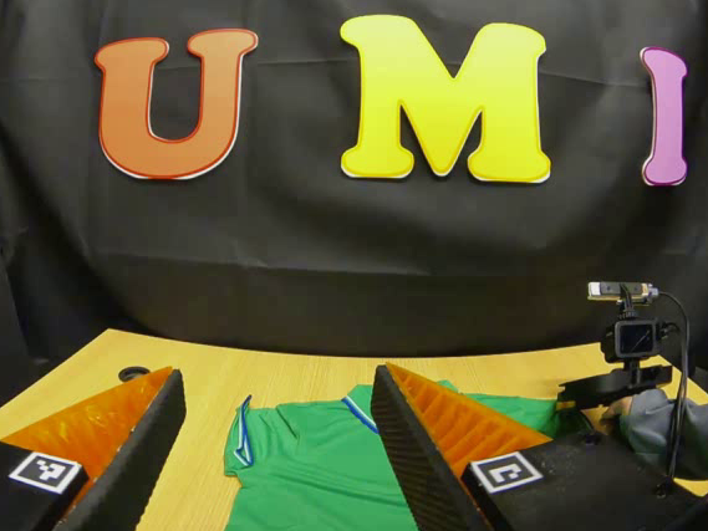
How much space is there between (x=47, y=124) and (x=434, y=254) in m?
0.71

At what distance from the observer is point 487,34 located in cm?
51.2

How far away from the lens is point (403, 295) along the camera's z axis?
0.62 metres

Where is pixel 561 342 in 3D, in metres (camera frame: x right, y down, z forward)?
(0.382, 0.169, 0.648)

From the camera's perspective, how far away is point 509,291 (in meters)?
0.62

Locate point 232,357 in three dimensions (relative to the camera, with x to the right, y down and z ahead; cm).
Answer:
(-19.3, 17.6, 61.7)

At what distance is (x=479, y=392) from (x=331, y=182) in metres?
0.42

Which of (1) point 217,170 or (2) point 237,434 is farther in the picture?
(1) point 217,170

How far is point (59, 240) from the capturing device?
1.896 feet

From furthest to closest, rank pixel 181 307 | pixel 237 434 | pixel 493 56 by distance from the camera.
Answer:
1. pixel 181 307
2. pixel 493 56
3. pixel 237 434

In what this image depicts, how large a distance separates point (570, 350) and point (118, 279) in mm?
817

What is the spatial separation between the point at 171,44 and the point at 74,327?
65.3 centimetres

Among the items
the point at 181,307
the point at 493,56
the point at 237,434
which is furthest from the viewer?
the point at 181,307

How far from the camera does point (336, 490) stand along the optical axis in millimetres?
343

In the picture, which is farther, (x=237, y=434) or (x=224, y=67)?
(x=224, y=67)

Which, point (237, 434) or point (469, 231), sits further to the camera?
point (469, 231)

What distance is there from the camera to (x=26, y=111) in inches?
18.96

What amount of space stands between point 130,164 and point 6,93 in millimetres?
331

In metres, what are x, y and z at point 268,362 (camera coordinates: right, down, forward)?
(-0.132, 0.181, 0.616)

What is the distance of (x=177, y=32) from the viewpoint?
1.695ft

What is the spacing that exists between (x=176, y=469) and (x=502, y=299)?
538 mm

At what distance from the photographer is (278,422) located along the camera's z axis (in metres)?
0.46

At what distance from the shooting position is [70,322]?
2.125ft
